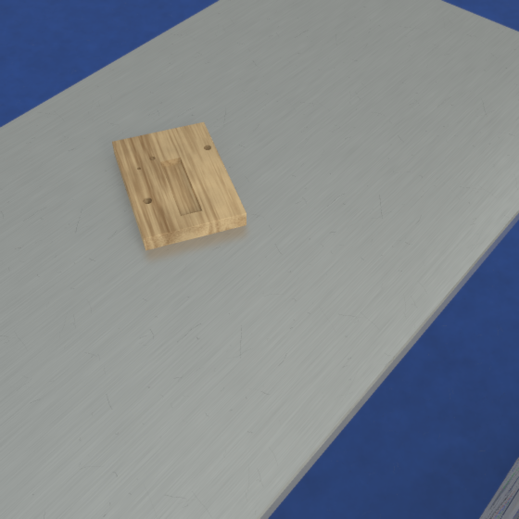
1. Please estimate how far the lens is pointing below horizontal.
~51 degrees
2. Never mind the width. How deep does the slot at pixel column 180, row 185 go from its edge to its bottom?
~10 mm
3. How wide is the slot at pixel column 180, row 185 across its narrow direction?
~26 mm
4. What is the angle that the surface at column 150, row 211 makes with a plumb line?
~90 degrees
